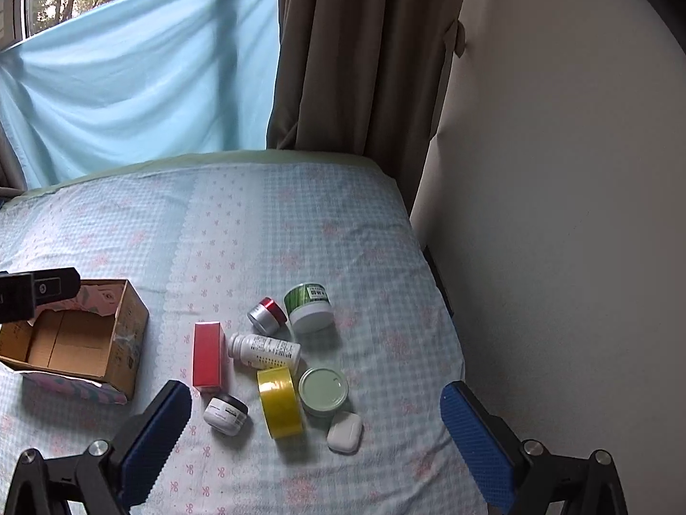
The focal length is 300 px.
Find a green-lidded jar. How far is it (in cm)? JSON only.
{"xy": [309, 311], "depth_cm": 43.3}
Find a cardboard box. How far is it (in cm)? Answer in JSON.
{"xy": [79, 345], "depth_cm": 42.5}
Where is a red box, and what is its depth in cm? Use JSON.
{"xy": [208, 335], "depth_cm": 43.0}
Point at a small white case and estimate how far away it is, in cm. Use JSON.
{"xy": [344, 434], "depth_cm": 38.0}
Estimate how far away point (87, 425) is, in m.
0.352
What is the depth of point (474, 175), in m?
0.588
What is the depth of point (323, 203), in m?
0.656
